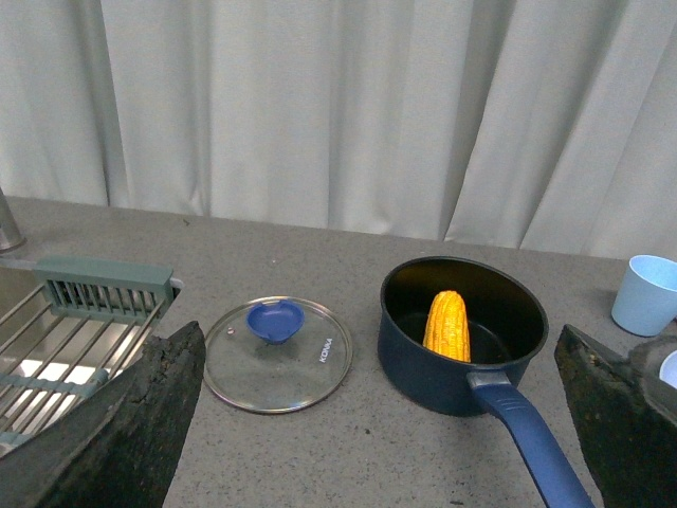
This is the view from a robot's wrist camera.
> Does the end effector need a leftward or rightward shift to align with the pot near (506, 316)?
Right
> Is the corn near (447, 338) at a distance of less than 70 centimetres from the tips of the gripper fingers? Answer yes or no.
Yes
> How far ahead of the fingertips, along the approach axis, is the pot near (506, 316)? Round it. Say it as you would aloud.
Thirty-one centimetres
